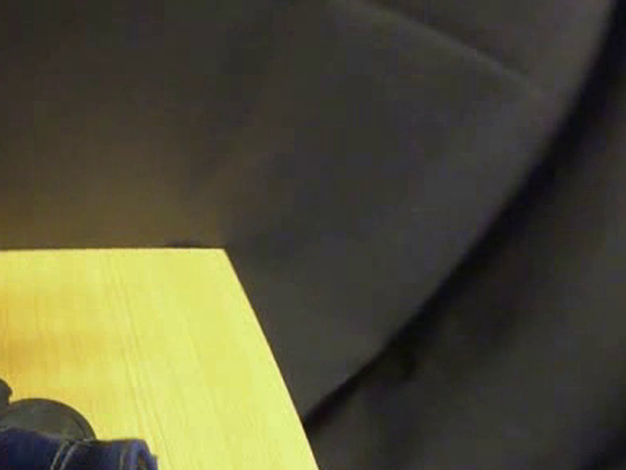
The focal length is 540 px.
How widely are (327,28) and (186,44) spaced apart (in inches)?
3.54

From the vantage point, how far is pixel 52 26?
0.715 feet

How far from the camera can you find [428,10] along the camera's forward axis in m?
0.322

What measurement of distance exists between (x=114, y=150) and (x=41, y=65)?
76 mm

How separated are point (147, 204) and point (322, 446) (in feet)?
1.817

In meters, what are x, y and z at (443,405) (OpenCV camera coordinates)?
(0.178, 0.219, 0.613)

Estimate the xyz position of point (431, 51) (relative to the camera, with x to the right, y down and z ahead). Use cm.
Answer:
(10.0, -14.7, 35.2)

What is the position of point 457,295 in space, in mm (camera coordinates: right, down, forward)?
(175, 68, 600)

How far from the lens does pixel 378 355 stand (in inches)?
26.45

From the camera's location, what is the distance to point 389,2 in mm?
306

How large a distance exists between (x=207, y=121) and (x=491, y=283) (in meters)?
0.398

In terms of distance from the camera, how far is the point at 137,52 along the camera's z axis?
0.255 meters

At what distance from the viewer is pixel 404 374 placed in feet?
2.125

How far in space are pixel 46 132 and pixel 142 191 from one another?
80 mm

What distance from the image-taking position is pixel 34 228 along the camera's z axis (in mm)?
294

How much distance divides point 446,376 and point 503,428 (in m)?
0.103

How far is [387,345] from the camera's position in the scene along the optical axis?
0.662 meters

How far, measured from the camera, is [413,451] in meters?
0.634
